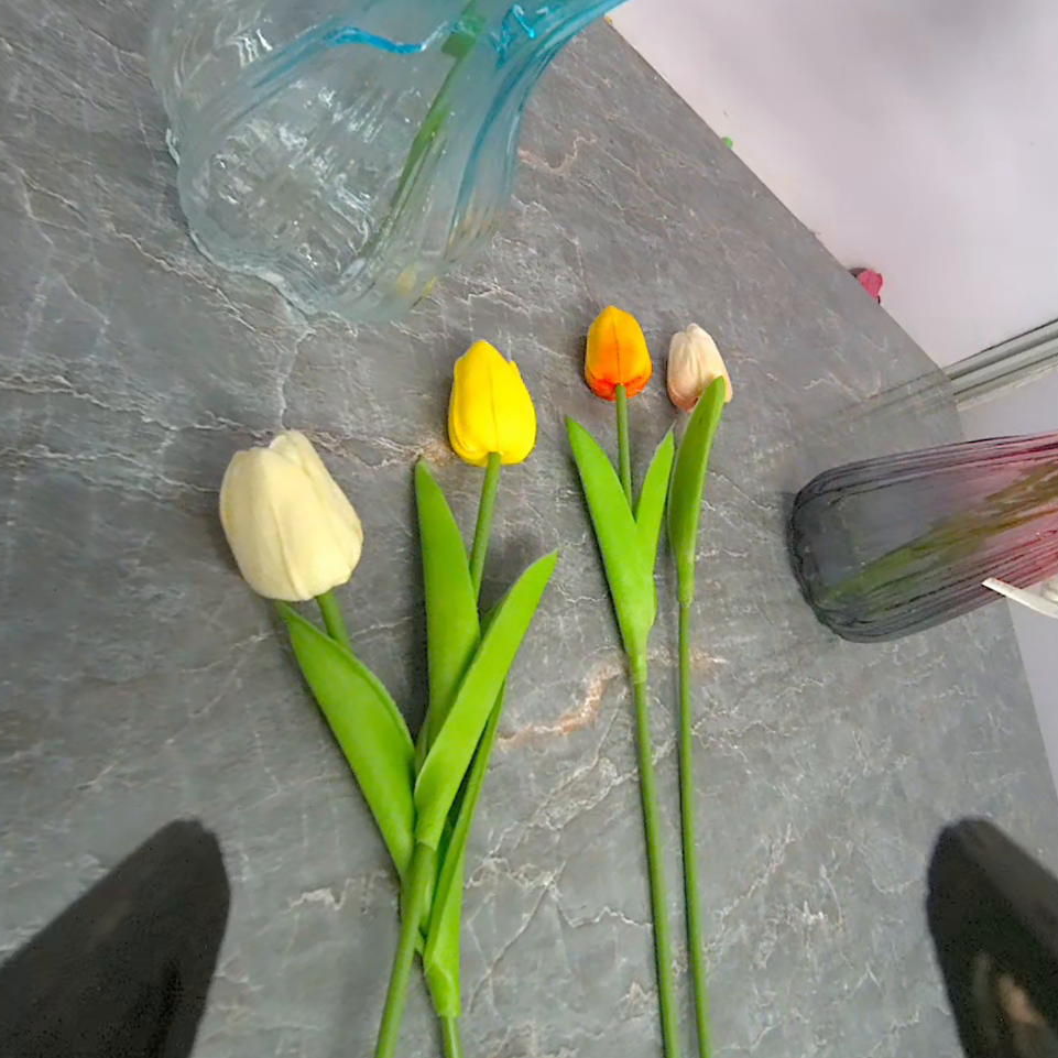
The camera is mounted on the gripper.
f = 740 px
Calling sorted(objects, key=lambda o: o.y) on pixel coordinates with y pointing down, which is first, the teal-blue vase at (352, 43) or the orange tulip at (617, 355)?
the teal-blue vase
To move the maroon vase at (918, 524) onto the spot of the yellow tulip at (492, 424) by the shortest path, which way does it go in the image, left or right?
left
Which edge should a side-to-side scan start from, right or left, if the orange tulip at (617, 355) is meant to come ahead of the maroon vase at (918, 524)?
left
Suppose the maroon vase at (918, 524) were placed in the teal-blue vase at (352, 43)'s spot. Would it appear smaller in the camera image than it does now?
no
